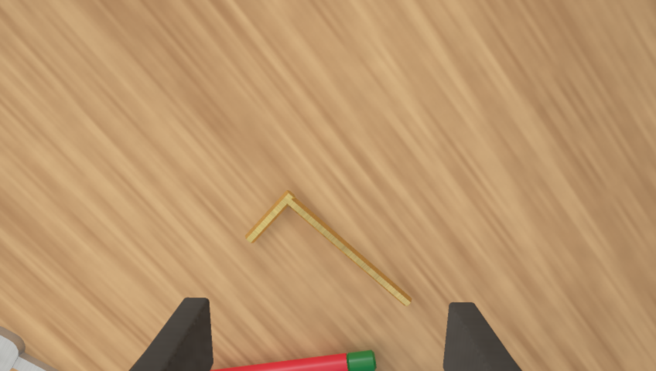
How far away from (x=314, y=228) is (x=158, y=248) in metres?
0.063

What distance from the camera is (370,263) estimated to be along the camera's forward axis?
5.66 inches

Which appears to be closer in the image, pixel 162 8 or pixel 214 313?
pixel 162 8

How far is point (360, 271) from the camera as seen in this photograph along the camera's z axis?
0.483ft

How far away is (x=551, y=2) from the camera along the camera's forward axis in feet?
0.403

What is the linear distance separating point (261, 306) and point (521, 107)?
0.415 feet

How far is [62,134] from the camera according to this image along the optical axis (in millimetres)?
135

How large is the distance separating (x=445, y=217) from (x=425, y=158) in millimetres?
25

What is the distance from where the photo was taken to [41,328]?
15.5cm

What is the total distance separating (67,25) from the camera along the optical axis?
12.6cm

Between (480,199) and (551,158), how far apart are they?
0.029 meters

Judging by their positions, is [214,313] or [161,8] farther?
[214,313]

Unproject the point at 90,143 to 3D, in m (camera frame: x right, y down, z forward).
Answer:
(-0.089, -0.016, 0.136)

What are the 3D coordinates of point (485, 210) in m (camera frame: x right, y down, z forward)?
(0.061, 0.010, 0.140)

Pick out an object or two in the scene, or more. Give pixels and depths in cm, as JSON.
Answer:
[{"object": "hex key", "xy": [329, 236], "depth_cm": 14.0}]

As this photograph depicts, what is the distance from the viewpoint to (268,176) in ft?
0.454

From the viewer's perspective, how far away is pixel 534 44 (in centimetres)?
12.6
